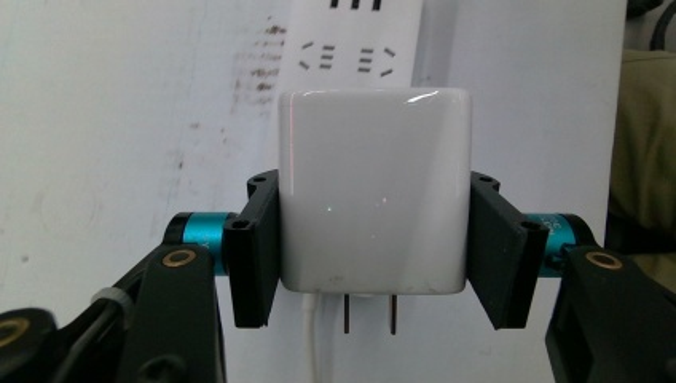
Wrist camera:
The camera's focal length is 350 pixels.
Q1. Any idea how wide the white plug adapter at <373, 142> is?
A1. Around 4.8 centimeters.

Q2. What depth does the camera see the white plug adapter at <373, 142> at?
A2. Around 8.6 centimeters.

